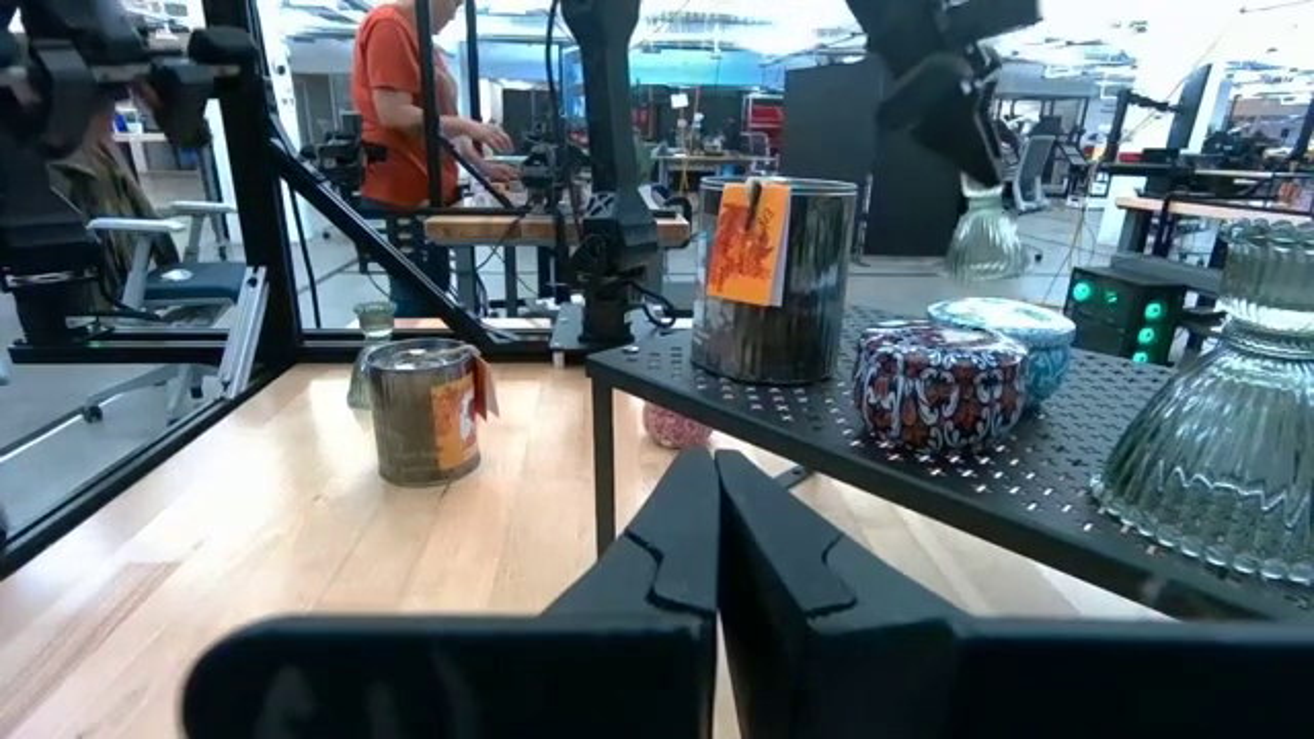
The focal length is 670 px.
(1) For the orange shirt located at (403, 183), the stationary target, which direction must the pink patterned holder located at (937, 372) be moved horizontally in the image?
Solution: Left.
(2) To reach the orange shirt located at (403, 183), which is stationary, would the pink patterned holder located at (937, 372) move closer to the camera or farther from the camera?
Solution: Farther.
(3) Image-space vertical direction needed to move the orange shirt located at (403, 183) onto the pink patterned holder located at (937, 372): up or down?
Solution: Down.
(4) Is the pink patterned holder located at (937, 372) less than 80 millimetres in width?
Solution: Yes.
